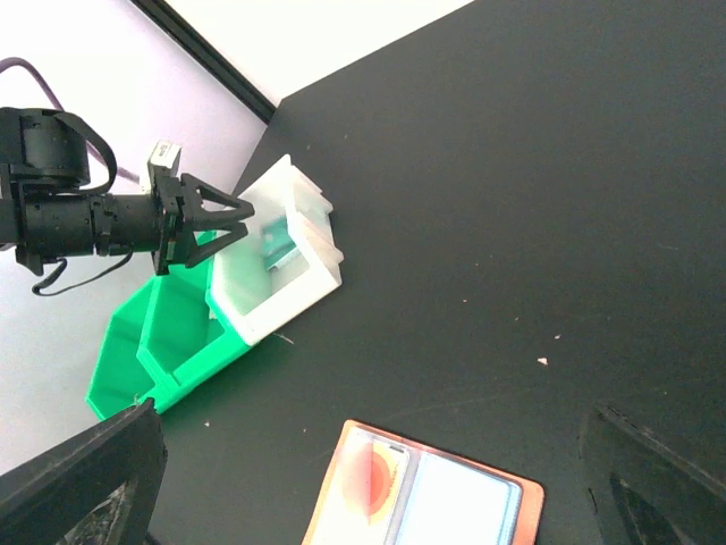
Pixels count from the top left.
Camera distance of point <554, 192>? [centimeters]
About 33.9 centimeters.
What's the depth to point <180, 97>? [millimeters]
The depth is 788 millimeters.
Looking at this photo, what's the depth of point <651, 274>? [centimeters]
It's 26.3 centimeters away.
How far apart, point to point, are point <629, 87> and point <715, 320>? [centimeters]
Roughly 20.4 centimeters in a straight line.
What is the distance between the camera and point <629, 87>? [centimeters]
Maybe 34.2 centimeters.
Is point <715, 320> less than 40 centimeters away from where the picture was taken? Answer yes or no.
Yes.
